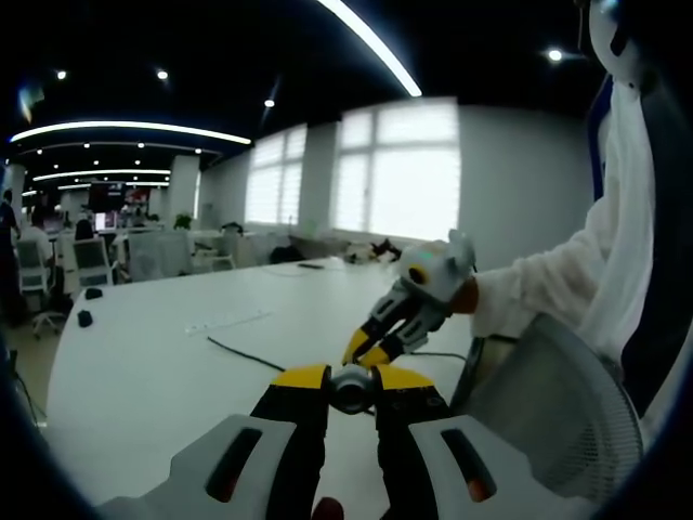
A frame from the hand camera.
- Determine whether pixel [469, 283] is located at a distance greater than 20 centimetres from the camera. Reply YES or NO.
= YES
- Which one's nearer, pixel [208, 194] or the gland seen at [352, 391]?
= gland seen at [352, 391]
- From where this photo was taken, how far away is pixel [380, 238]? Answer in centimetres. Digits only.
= 275.7
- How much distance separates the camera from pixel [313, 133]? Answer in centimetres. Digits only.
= 314.9
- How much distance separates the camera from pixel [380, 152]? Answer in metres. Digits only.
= 2.636
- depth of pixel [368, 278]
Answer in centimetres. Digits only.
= 131.0
